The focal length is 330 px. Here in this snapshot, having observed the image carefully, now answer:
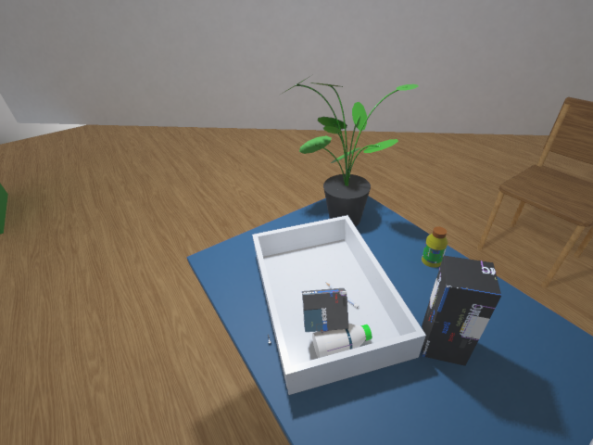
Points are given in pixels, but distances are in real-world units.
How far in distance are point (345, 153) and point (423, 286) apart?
0.39m

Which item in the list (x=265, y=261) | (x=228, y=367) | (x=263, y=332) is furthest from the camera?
(x=228, y=367)

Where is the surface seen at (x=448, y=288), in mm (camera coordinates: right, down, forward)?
(239, 104, 511)

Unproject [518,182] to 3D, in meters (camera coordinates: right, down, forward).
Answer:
(1.228, -0.223, 1.802)

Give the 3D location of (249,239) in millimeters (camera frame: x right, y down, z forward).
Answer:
(-135, 49, 938)

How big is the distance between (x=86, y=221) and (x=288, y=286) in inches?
92.79

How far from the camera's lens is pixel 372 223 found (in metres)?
0.97

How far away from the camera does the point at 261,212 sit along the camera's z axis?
2.48 m

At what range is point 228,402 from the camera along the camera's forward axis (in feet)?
4.58

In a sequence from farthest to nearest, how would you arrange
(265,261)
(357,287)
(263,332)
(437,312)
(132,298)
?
(132,298) → (265,261) → (357,287) → (263,332) → (437,312)

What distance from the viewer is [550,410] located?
0.55 m

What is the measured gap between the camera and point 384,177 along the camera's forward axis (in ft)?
9.19

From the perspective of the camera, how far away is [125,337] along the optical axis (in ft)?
5.50

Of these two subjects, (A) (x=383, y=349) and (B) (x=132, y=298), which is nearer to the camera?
(A) (x=383, y=349)

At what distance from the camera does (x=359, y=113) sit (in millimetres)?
895

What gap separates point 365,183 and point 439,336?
1.535 feet

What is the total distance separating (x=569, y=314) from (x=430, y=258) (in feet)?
4.61

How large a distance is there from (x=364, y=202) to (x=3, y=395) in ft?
5.97

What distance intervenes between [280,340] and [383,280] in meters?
0.26

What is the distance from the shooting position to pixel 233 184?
2.83 meters

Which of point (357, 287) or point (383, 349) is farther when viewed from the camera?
point (357, 287)

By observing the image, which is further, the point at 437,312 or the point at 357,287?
the point at 357,287

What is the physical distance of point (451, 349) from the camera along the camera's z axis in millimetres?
598
